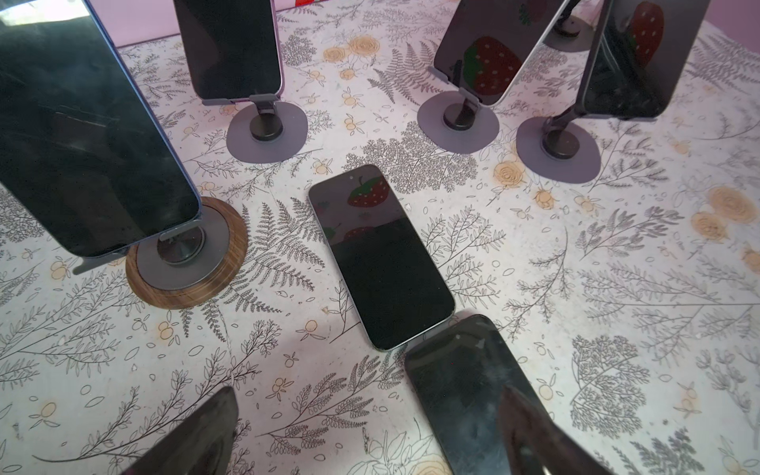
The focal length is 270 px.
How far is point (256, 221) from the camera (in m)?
0.237
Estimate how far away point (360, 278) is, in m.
0.208
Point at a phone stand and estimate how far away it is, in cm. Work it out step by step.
Position in the image: (558, 149)
Opposite edges: (547, 118), (567, 182)
Size in the image = sqrt((567 - 547)^2 + (182 - 118)^2) = 67 px
Real size ≈ 7.1 cm
Depth = focal length * real size / size in the image = 270 * 7.1 / 67 = 28.6 cm
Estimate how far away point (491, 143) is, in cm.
27.6
